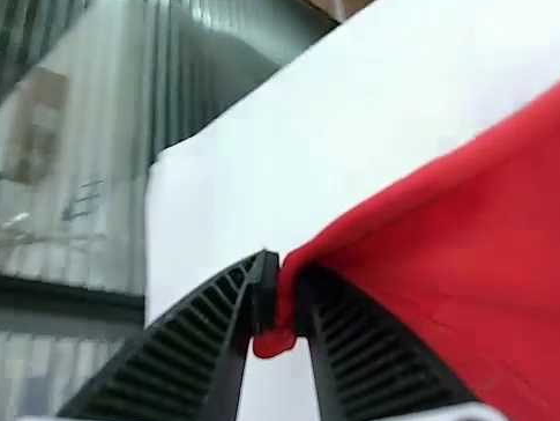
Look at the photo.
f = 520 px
<question>depth of the surface at x=403, y=76
Report lengths in centimeters. Tell me briefly.</question>
<answer>Estimated at 43.3 centimeters.</answer>
<question>How much distance lies between the surface at x=143, y=345 and the surface at x=403, y=76, point to point? Report lengths in centimeters. Tell me briefly.</question>
<answer>Best guess: 38.4 centimeters.</answer>
<question>Is the surface at x=334, y=9 located more distant from the camera compared to the surface at x=240, y=218?</question>
<answer>yes</answer>
<question>whether the surface at x=428, y=66 is farther from the viewer than the surface at x=143, y=345</question>
<answer>yes</answer>
<question>Give me the depth of the surface at x=248, y=419. Report lengths in centimeters. Tell me briefly.</question>
<answer>Roughly 44.9 centimeters.</answer>
<question>Is it more than 5 centimeters from the camera to the surface at x=129, y=412?</question>
<answer>yes</answer>
<question>how far away is the surface at x=129, y=412 from the surface at x=240, y=218
Report lengths in centimeters. Tell me briefly.</question>
<answer>Close to 44.5 centimeters.</answer>
